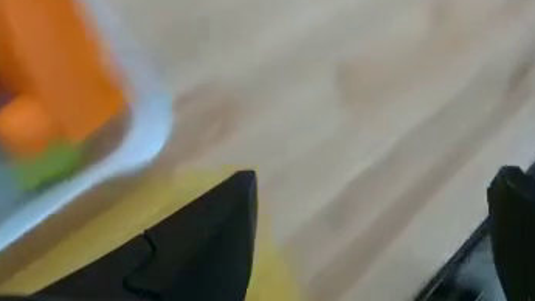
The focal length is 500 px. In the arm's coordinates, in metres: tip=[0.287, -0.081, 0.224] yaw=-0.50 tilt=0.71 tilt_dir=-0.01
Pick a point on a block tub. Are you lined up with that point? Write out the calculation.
Block tub: at (143, 120)
Going straight down, the gripper lands at: (129, 127)
Gap right in the picture ≈ 0.005 m
Gap up in the picture ≈ 0.004 m
Picture right, in the arm's axes = (cos(yaw), sin(yaw)) = (cos(-0.50), sin(-0.50)) = (0.878, -0.479)
Picture up, in the arm's axes = (-sin(yaw), cos(yaw)) = (0.479, 0.878)
Move = gap right · picture right + gap up · picture up = 0.005 · (0.878, -0.479) + 0.004 · (0.479, 0.878) = (0.006, 0.001) m
Target = tip + move = (0.287, -0.081) + (0.006, 0.001) = (0.293, -0.080) m
Length of the move = √(0.006² + 0.001²) = 0.006 m
Lined up (within 0.02 m)? 0.006 < 0.02, so yes
